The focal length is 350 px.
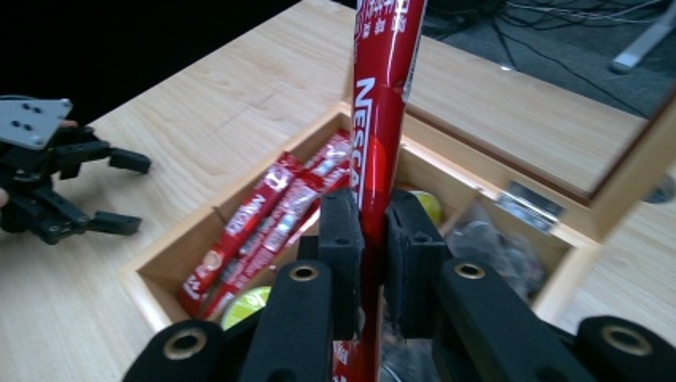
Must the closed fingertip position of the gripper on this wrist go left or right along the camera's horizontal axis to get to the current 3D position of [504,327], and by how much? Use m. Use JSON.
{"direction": "right", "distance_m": 0.017}

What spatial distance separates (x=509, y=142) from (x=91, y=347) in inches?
17.08

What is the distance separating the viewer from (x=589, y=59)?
1402mm

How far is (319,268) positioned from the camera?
0.229ft

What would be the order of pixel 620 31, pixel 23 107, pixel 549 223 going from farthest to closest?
pixel 620 31 > pixel 23 107 > pixel 549 223

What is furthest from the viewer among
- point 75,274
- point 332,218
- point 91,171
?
point 91,171

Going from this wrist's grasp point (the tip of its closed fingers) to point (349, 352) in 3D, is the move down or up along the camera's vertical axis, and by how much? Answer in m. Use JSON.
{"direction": "down", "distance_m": 0.035}

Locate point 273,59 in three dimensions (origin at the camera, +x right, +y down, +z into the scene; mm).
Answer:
(-92, -190, 500)

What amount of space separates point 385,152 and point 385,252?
0.084 ft

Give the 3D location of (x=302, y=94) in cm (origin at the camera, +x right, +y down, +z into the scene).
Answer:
(-4.5, -12.4, 44.6)

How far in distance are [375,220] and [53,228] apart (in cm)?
31.8

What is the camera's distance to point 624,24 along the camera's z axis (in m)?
1.510

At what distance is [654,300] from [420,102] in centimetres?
28.1

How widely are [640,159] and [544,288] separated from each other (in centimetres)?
8.9

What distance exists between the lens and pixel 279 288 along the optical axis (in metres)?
0.064

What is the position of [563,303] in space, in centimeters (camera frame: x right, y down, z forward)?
(13.0, 6.5, 19.7)

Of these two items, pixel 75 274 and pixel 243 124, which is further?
pixel 243 124

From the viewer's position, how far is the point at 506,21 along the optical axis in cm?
162.1

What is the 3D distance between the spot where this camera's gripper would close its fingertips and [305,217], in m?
0.151

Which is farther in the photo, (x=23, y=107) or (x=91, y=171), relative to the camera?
(x=91, y=171)

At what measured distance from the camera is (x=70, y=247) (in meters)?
0.346

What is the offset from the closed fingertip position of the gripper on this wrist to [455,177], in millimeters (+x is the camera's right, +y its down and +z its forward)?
(78, -17, 144)

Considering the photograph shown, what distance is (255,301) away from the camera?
0.219m

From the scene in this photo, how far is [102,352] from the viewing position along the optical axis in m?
0.281

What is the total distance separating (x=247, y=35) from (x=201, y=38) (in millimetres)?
830

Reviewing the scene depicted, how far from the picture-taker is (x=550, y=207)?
22.9cm

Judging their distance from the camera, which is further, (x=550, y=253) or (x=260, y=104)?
(x=260, y=104)
